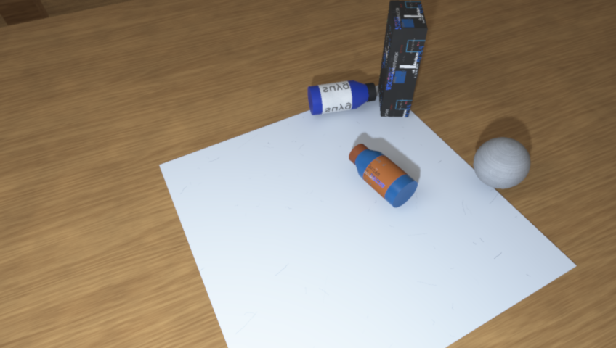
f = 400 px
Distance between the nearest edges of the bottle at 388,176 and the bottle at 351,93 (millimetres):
95
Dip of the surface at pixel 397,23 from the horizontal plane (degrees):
1
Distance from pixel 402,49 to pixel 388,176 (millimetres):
182
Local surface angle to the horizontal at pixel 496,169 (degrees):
64
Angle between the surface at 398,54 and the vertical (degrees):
0
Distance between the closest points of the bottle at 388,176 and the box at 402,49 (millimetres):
97
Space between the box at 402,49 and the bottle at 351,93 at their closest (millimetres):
8
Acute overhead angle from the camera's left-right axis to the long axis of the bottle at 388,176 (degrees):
54
